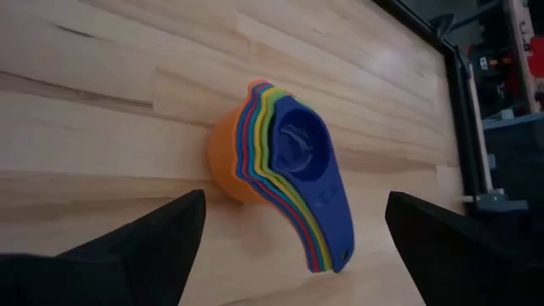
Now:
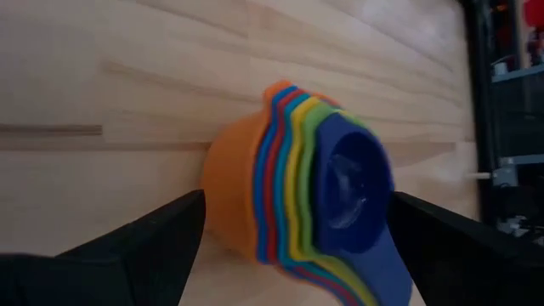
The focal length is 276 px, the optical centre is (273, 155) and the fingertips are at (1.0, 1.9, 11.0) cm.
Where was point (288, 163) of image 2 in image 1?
[257, 121]
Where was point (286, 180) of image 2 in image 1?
[255, 129]
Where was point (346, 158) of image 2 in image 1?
[299, 129]
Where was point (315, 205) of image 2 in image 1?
[271, 144]
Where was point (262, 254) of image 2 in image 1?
[239, 173]
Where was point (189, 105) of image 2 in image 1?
[205, 99]
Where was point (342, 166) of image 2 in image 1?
[298, 133]
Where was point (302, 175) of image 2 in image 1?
[264, 127]
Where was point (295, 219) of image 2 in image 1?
[259, 151]
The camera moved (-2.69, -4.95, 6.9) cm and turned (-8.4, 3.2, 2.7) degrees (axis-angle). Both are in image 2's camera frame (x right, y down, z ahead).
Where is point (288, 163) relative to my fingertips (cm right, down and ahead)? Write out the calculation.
Same point in image 1: (257, 121)
Lens distortion: small
With the camera's turn undone = (257, 121) rotated by (8.4, -3.2, -2.7) degrees = (238, 80)
Disparity in y = 80 - 163 = -83 px
Pixels from centre = 80 - 155 = -75 px
Depth = (focal length * move down - pixels from centre * move ahead) / disparity = (276 * (-4.95) - (-75) * 6.9) / (-83) = (-1366.2 - (-517.5)) / (-83) = -848.7 / (-83) = 10.2 cm
Right of the camera = (x - centre x) * depth / focal length = (288 - 273) * 10.2 / 276 = 0.6 cm
Down from the camera = (y - centre y) * depth / focal length = (163 - 155) * 10.2 / 276 = 0.3 cm
Offset = (right, down, depth) - fingertips = (0.6, 0.3, 10.2) - (1.0, 1.9, 11.0) = (-0.4, -1.6, -0.8) cm
Would closing now pinch that exact spot? maybe
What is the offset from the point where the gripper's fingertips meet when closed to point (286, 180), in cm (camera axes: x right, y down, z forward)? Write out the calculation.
Same point in image 1: (255, 129)
Lens distortion: small
With the camera's turn undone = (255, 129) rotated by (8.4, -3.2, -2.7) degrees = (237, 88)
Disparity in y = 88 - 180 = -92 px
Pixels from centre = 88 - 155 = -67 px
Depth = (focal length * move down - pixels from centre * move ahead) / disparity = (276 * (-4.95) - (-67) * 6.9) / (-92) = (-1366.2 - (-462.3)) / (-92) = -903.9 / (-92) = 9.8 cm
Right of the camera = (x - centre x) * depth / focal length = (286 - 273) * 9.8 / 276 = 0.5 cm
Down from the camera = (y - centre y) * depth / focal length = (180 - 155) * 9.8 / 276 = 0.9 cm
Offset = (right, down, depth) - fingertips = (0.5, 0.9, 9.8) - (1.0, 1.9, 11.0) = (-0.5, -1.0, -1.2) cm
Would closing now pinch that exact spot? maybe
